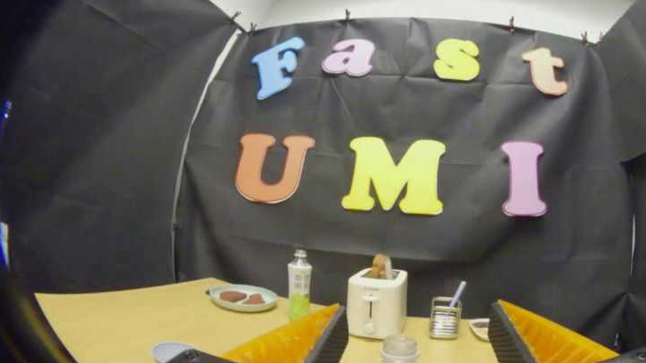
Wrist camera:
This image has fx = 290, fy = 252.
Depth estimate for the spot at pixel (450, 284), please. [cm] Somewhere near 71.9 centimeters.
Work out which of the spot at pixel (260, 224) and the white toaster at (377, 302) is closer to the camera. I'd say the white toaster at (377, 302).
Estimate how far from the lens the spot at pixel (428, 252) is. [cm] The depth is 76.2 centimeters.
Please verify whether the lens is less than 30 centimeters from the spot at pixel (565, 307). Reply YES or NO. NO
